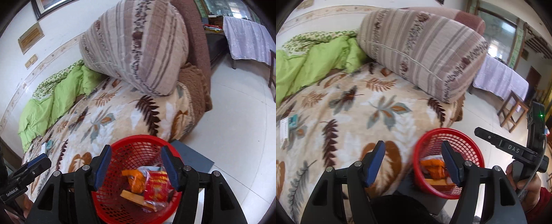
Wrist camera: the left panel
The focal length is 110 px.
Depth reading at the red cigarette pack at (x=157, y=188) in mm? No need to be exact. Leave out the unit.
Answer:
191
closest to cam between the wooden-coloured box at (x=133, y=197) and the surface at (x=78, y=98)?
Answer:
wooden-coloured box at (x=133, y=197)
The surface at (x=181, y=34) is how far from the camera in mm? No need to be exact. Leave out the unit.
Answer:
197
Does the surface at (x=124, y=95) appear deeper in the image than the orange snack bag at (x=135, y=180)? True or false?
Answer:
True.
